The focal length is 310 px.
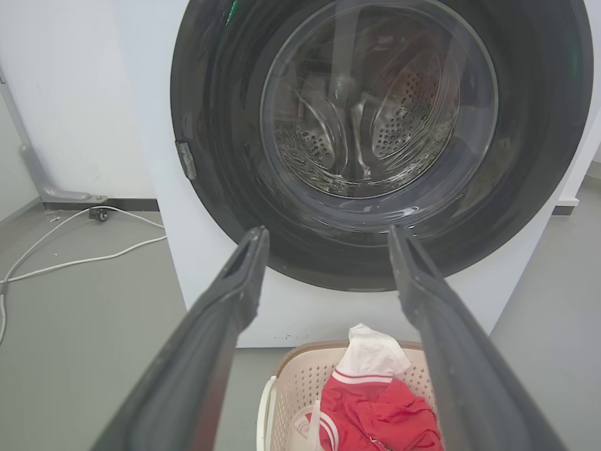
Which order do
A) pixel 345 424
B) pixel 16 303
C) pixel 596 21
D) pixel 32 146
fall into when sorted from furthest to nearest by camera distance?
pixel 32 146 > pixel 16 303 > pixel 345 424 > pixel 596 21

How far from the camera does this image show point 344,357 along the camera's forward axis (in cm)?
50.7

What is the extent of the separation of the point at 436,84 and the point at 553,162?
0.598 feet

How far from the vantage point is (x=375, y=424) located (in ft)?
1.461

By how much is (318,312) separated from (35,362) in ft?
2.002

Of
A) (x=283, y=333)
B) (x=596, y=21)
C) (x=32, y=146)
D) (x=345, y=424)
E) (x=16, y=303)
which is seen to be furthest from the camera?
(x=32, y=146)

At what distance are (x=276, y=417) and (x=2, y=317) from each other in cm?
76.1

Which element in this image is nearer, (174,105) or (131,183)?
(174,105)

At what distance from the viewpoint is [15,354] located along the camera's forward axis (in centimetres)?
71.0

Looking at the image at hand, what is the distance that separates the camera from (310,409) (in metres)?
0.542

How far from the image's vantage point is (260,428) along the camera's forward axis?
15.07 inches

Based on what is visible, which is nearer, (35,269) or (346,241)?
(346,241)

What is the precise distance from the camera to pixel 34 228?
111.5cm

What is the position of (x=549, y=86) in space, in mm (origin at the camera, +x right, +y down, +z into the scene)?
(286, -161, 314)

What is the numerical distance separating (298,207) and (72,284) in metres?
0.763

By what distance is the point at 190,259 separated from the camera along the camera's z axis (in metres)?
0.532

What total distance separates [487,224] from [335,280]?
0.792ft

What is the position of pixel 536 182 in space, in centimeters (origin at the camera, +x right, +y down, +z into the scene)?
(31.2, -5.7, 37.2)

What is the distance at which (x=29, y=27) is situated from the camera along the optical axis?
873 mm

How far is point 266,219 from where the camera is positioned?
1.459 feet

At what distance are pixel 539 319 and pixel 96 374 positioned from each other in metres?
1.022

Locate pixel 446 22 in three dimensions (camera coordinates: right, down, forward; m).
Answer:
(0.165, -0.231, 0.323)
